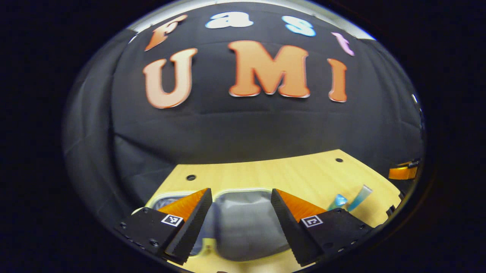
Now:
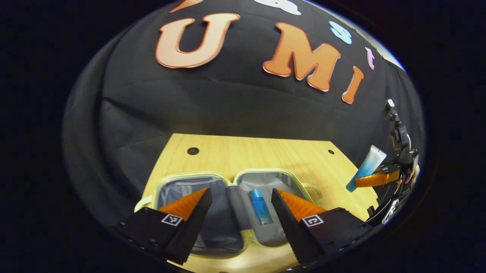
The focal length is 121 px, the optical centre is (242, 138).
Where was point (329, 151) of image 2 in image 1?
[337, 159]
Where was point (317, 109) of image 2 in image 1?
[306, 119]
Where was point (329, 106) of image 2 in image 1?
[319, 112]
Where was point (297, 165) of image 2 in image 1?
[295, 177]
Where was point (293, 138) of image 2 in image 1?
[292, 152]
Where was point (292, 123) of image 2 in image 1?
[285, 138]
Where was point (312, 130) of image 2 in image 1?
[310, 140]
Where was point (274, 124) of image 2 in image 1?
[267, 142]
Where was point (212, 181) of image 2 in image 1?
hidden
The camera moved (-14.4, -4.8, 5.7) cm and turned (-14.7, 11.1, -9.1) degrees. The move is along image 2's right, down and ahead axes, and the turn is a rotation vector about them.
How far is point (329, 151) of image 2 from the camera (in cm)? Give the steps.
In image 1: (337, 159)
Lens distortion: too large to triangulate
Depth ≈ 66.9 cm
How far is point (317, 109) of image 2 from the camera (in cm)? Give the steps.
In image 1: (306, 119)
Lens distortion: too large to triangulate
Depth ≈ 54.7 cm
